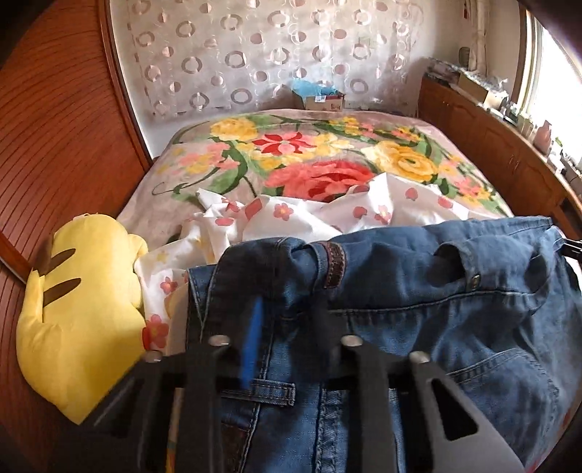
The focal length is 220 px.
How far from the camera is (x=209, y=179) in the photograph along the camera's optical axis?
0.62 meters

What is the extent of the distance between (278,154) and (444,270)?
724 millimetres

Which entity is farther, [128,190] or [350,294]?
[128,190]

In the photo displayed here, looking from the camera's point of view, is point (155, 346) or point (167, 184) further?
point (167, 184)

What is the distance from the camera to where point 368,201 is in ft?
1.57

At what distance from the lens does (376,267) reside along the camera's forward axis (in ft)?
0.43

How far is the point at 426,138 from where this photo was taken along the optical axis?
0.91 metres

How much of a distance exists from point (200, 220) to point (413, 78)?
6.731 ft

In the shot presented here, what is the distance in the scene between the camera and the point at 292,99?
1503 mm

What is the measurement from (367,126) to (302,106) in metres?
0.66

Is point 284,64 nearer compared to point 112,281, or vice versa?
point 112,281

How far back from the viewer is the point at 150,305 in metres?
0.32

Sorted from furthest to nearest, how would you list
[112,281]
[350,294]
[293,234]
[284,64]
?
[284,64]
[293,234]
[112,281]
[350,294]

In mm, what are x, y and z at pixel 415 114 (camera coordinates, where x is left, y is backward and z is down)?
(-1205, -1566, -1189)

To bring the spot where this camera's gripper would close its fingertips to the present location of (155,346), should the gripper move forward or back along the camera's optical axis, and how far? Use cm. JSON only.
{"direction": "forward", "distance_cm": 15.6}

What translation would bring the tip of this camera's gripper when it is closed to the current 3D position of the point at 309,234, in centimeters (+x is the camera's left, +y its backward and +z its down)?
(-4.1, -26.6, -4.9)

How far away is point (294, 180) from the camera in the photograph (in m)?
0.65

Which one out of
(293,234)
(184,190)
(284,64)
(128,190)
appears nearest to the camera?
(293,234)

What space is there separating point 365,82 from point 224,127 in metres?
1.30

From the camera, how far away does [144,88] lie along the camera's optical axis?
1.17 meters

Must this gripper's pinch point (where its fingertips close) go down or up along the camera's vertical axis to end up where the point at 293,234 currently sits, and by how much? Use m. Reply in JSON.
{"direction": "up", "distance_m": 0.049}

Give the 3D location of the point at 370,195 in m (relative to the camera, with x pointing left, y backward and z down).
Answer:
(-0.193, -0.477, -0.105)

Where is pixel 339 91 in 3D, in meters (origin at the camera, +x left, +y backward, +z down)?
(-0.429, -1.456, -1.204)

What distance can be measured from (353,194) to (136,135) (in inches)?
34.09

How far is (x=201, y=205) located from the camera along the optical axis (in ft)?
1.72

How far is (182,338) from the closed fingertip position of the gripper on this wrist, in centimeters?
7.9

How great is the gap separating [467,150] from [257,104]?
165.6cm
